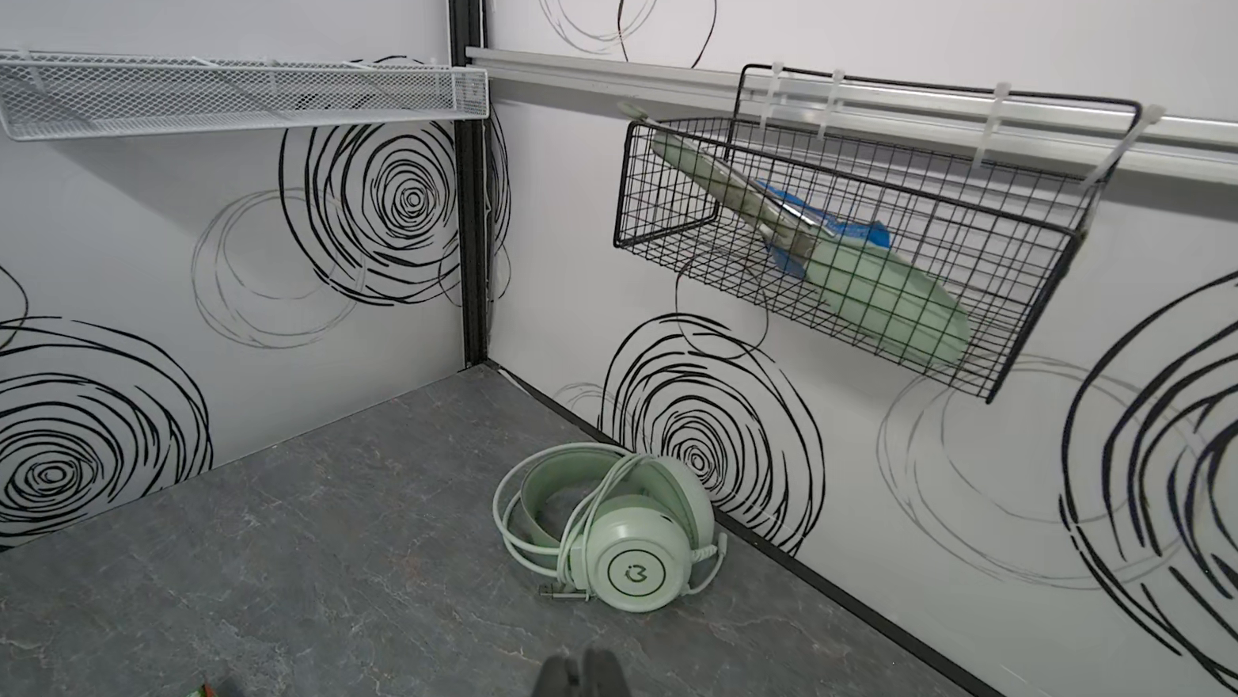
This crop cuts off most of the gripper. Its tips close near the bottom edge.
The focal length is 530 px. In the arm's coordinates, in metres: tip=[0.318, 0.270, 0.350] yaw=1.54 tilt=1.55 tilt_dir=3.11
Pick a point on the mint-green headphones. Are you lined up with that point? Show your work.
Mint-green headphones: at (636, 552)
Spot straight below the gripper: below the image
Gap right in the image: about 0.074 m
Gap up in the image: about 0.282 m
Image right, in the arm's axes = (cos(yaw), sin(yaw)) = (cos(1.54), sin(1.54)) = (0.031, 1.000)
Image up, in the arm's axes = (-sin(yaw), cos(yaw)) = (-1.000, 0.031)
Move = gap right * image right + gap up * image up = 0.074 * (0.031, 1.000) + 0.282 * (-1.000, 0.031) = (-0.280, 0.083) m
Goal = tip + move = (0.318, 0.270) + (-0.280, 0.083) = (0.038, 0.353) m
Distance to move = sqrt((-0.280)^2 + 0.083^2) = 0.292 m
Lined up (within 0.02 m)? 0.292 >= 0.02, so no
